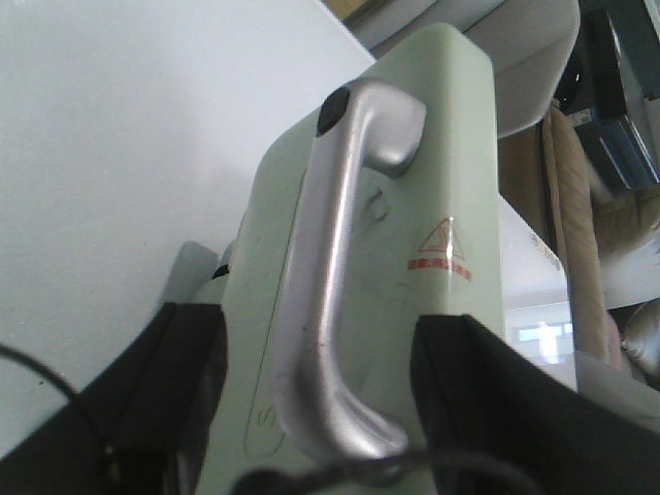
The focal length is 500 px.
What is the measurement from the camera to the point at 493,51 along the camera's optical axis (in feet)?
3.788

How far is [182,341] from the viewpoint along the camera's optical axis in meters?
0.095

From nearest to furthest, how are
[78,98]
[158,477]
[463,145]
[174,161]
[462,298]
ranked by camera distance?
1. [158,477]
2. [462,298]
3. [463,145]
4. [78,98]
5. [174,161]

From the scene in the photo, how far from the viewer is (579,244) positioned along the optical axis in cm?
154.7

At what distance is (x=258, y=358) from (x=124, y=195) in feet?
0.603

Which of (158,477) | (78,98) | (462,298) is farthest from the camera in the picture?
(78,98)

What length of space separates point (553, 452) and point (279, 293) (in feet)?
0.597

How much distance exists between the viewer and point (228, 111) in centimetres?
44.5

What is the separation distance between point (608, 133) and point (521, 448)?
217.4 centimetres

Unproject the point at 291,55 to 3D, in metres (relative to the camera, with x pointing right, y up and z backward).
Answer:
(-0.042, 0.179, -0.535)

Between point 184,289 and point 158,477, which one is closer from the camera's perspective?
point 158,477

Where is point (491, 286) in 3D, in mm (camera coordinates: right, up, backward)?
(57, -22, -181)

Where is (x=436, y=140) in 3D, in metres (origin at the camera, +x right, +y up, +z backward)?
(0.043, 0.034, -0.204)

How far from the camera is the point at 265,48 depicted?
19.91 inches

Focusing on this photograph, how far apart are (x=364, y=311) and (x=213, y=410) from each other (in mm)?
95

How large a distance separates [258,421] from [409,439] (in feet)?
0.270

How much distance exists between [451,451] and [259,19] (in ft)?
1.654

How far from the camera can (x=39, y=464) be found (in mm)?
67

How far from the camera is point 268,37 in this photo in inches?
20.26

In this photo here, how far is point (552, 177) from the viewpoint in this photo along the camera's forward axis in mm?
1652

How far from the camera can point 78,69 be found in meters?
0.349

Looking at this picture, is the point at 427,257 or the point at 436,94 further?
the point at 436,94
